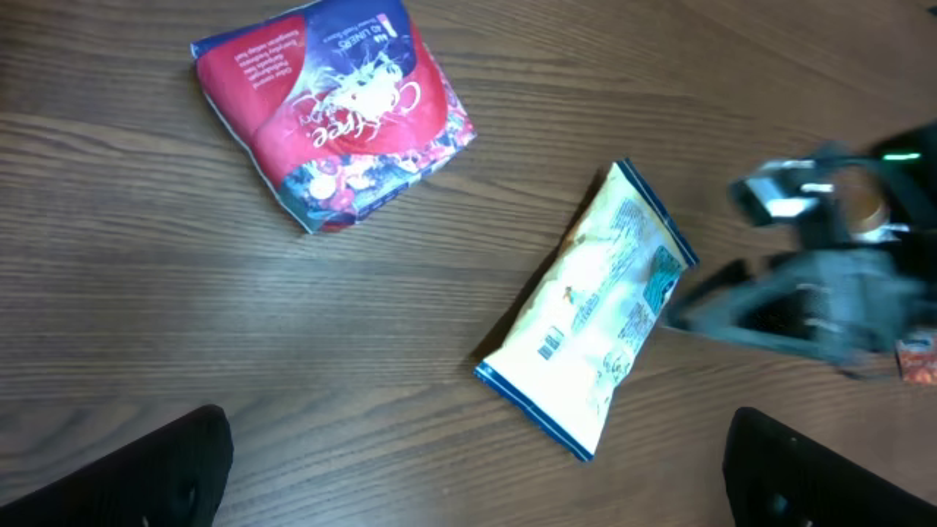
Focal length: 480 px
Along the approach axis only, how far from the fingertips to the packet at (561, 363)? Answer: 9.0 in forward.
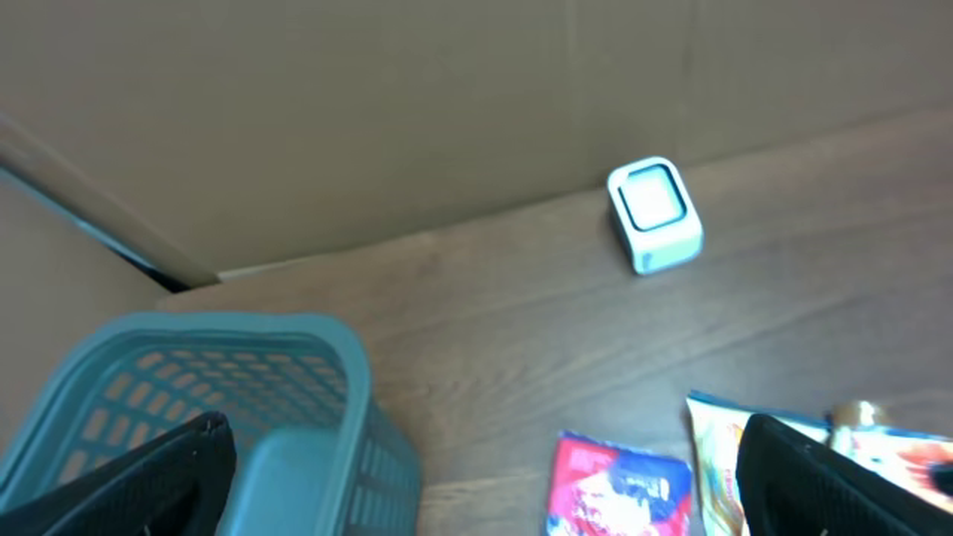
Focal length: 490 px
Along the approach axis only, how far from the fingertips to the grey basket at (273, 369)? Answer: 11.6 in forward.
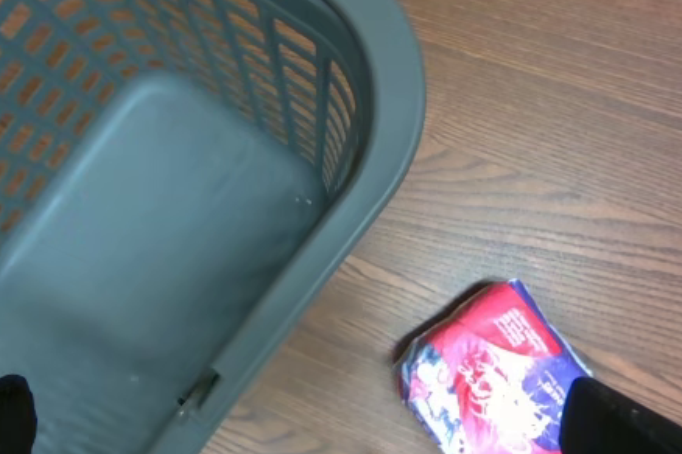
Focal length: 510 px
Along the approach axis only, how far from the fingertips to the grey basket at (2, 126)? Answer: 12.2 in forward.
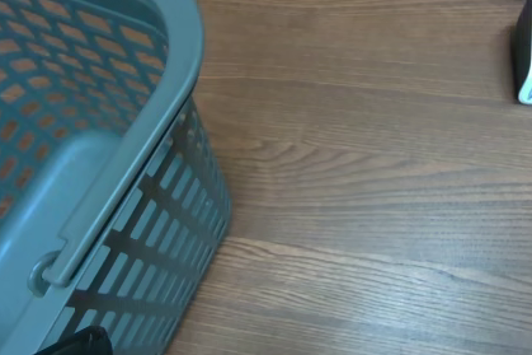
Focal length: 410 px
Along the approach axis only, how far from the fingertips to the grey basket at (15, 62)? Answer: 13.0 in forward.
